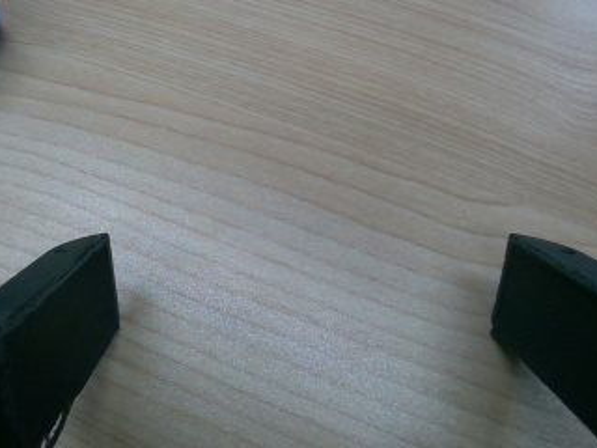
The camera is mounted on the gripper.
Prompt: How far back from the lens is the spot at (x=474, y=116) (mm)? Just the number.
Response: 131

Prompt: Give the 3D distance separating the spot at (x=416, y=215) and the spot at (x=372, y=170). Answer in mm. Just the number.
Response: 18

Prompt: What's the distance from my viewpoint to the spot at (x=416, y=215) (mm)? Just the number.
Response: 113

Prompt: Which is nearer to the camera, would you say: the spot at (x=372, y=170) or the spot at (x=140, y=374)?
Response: spot at (x=140, y=374)

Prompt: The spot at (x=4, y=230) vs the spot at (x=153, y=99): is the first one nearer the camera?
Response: yes

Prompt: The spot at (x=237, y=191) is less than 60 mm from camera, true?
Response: no

